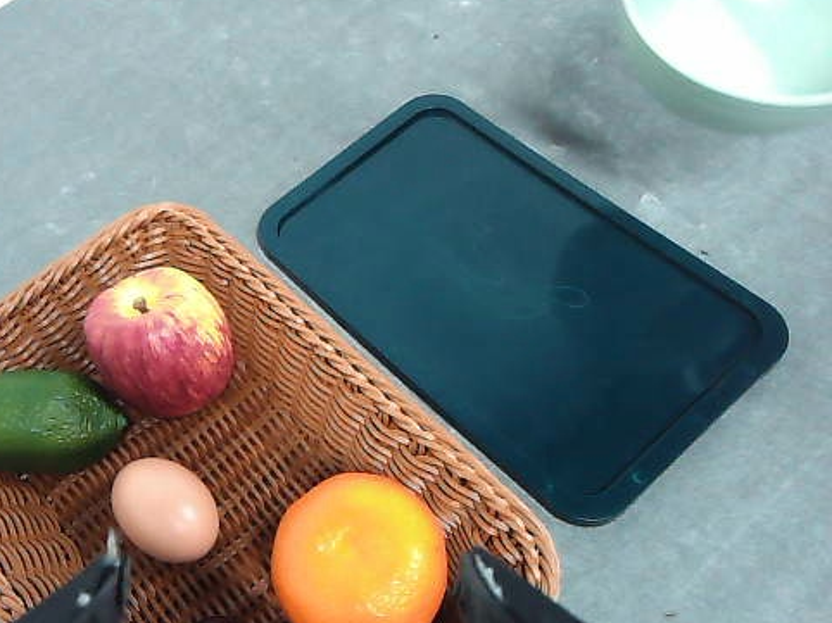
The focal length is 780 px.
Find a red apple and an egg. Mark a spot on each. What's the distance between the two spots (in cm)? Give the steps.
Red apple: pixel (159, 337), depth ≈ 37.3 cm
Egg: pixel (163, 504), depth ≈ 36.4 cm
Offset across the image ≈ 7.9 cm
Depth offset = 37.3 − 36.4 = 0.9 cm
Distance = √(offset across the image² + depth offset²) = √(7.9² + 0.9²) = 8.0 cm
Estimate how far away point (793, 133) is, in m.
0.47
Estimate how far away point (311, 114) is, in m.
0.54
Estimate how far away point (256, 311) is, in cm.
41.1
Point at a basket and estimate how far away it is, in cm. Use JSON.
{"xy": [308, 413], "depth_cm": 40.9}
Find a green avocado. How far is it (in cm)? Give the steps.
Pixel: (16, 421)
Opposite edges: (36, 472), (40, 369)
Size in the image = √((40 − 36)² + (472 − 369)²) = 103 px
Real size ≈ 5.2 cm
Depth = focal length × real size / size in the image = 780 × 5.2 / 103 = 39.4 cm
